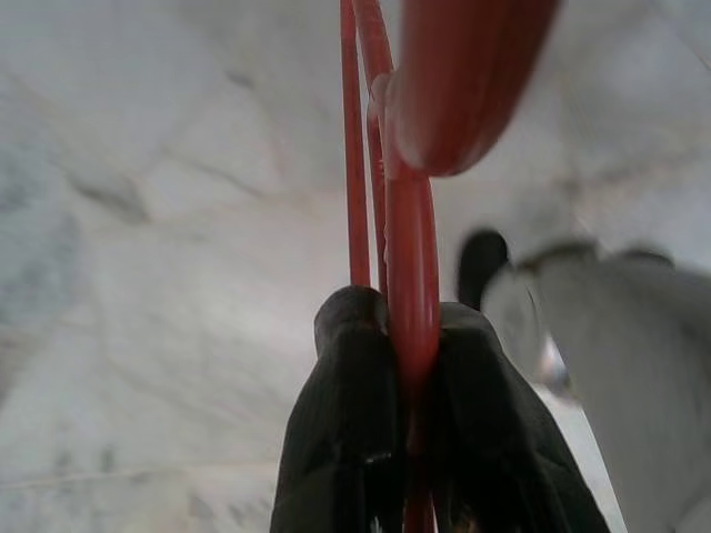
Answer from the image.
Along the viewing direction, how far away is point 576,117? Roughly 0.576 m from the viewpoint.
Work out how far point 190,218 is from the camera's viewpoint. 0.620 m, roughly.
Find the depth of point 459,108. About 0.065 m from the camera.
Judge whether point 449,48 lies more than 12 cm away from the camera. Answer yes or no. No.
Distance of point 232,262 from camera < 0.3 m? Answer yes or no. No.
